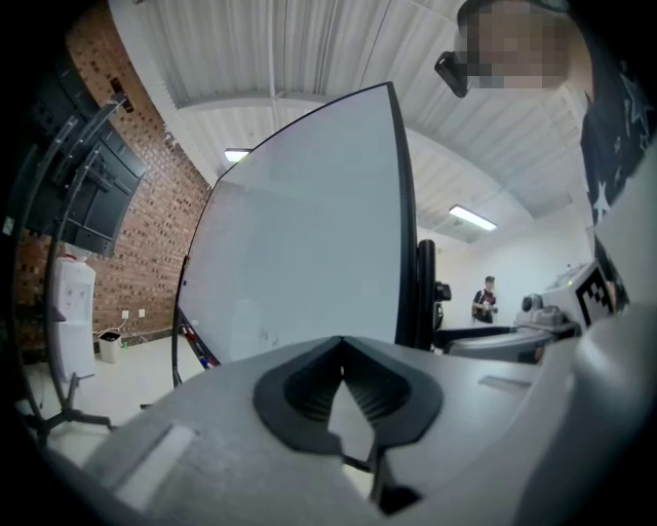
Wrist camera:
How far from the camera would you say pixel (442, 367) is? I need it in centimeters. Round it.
roughly 6 cm

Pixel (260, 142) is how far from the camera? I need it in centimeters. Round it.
roughly 156 cm

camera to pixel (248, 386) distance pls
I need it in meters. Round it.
roughly 0.05 m

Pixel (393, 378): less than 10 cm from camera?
yep

